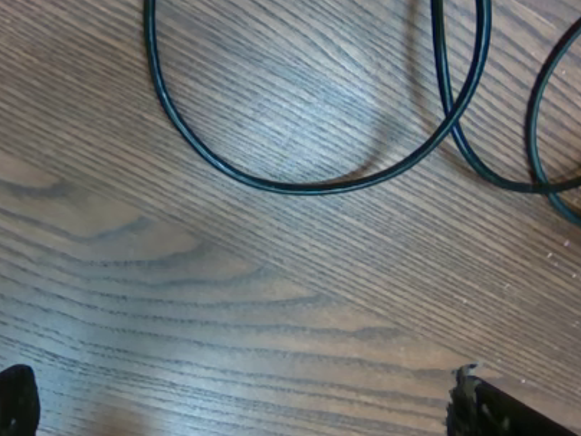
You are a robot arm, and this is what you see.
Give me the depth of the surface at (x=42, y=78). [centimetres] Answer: Close to 19.1 centimetres.
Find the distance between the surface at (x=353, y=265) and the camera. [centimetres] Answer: Roughly 23.6 centimetres.
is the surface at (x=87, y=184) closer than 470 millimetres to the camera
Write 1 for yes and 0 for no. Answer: 1
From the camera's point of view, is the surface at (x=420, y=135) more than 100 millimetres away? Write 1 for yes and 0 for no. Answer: 1
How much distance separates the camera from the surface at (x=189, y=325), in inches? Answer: The camera is 8.8 inches from the surface at (x=189, y=325).
